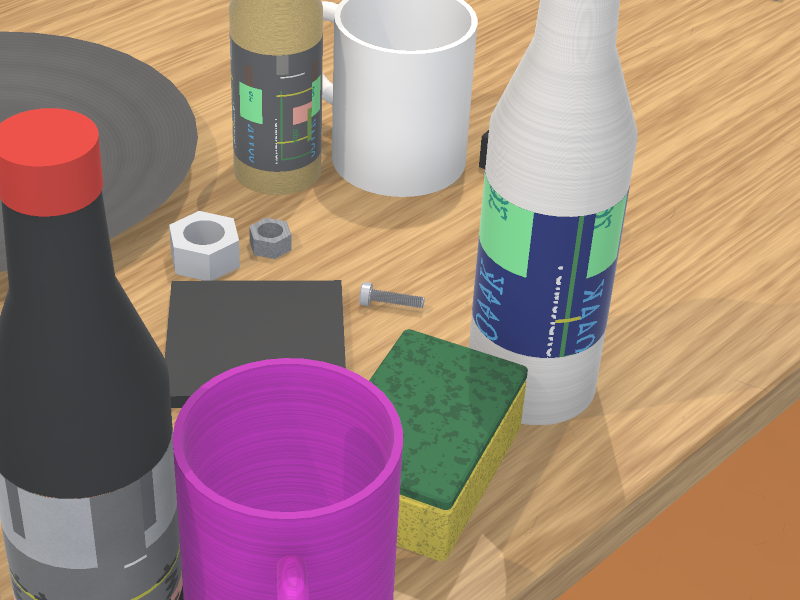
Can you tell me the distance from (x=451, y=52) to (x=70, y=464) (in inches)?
14.50

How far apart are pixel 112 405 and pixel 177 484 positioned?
49 millimetres

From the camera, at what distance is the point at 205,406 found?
0.53 m

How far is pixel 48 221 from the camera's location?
436 mm

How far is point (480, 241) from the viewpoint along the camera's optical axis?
0.66m

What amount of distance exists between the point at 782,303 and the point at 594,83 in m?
0.22

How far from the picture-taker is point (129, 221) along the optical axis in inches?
29.92

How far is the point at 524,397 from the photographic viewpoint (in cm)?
67.8

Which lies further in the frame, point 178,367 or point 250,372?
point 178,367

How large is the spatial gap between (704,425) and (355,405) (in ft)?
0.71

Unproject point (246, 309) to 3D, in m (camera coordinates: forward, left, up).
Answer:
(0.730, 0.073, -0.005)

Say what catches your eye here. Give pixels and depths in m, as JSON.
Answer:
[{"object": "nut", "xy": [204, 246], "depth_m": 0.751}, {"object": "bottle", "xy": [77, 385], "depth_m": 0.465}]

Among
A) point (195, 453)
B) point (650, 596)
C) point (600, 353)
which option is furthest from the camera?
point (650, 596)

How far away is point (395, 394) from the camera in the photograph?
0.65 metres

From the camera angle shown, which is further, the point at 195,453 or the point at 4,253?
the point at 4,253

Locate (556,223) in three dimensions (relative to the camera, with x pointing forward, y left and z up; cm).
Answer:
(61.7, -6.3, 3.1)

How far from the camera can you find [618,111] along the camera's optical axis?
60.1cm

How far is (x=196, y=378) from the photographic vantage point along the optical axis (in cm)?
69.1
